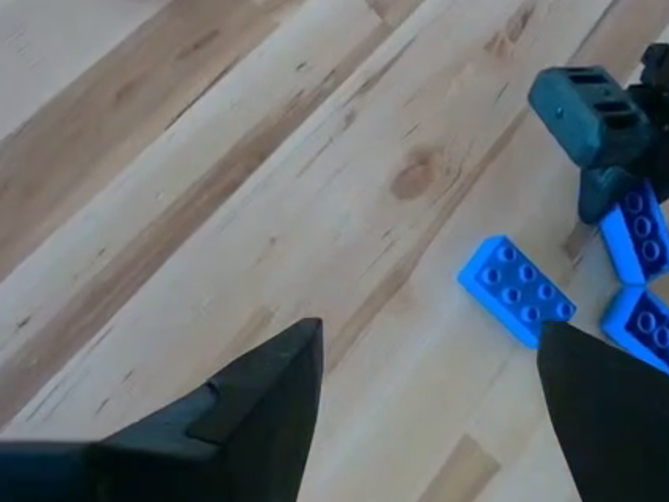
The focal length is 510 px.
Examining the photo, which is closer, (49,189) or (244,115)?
(49,189)

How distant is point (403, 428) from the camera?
282 millimetres

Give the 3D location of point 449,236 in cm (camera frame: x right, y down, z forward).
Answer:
(6.9, -0.8, 29.7)

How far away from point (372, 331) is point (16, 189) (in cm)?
18.5

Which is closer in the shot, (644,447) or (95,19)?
(644,447)

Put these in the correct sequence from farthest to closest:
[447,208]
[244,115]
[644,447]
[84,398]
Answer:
1. [447,208]
2. [244,115]
3. [84,398]
4. [644,447]

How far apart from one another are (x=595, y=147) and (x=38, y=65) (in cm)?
25.4

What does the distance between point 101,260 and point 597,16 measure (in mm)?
348

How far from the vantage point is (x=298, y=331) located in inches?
3.95

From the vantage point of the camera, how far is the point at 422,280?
0.291 m

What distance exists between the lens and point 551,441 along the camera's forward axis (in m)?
0.301

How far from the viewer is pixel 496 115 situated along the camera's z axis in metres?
0.312

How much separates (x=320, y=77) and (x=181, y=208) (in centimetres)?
10.4

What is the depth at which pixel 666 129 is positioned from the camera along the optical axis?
9.52 inches

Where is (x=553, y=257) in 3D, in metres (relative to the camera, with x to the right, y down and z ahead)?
(0.140, 0.004, 0.312)

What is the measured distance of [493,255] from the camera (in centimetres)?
27.8

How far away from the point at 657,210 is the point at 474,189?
0.112 meters

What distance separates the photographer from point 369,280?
0.285 m

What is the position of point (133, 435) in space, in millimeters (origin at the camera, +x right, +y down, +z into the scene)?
(-24, 22, 63)

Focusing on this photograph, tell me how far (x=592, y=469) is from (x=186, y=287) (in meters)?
0.219

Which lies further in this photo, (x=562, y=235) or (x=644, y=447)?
(x=562, y=235)

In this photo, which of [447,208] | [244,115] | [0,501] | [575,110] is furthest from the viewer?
[447,208]

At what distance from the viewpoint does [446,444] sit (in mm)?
286
